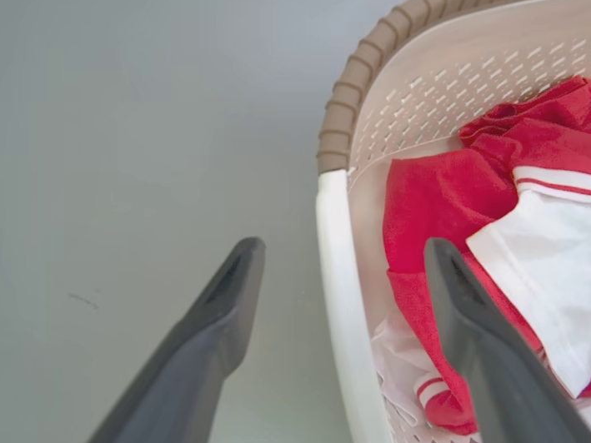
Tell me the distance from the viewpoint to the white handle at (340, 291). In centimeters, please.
The white handle at (340, 291) sits about 11.0 centimeters away.
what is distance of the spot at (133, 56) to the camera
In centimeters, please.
It's about 27.5 centimeters away.
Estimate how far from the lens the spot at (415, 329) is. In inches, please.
I'd say 8.5 inches.
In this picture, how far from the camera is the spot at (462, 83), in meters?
It's roughly 0.194 meters from the lens.
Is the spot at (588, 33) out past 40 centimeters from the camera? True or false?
False.
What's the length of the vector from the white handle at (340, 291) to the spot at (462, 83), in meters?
About 0.139 meters, straight-line.
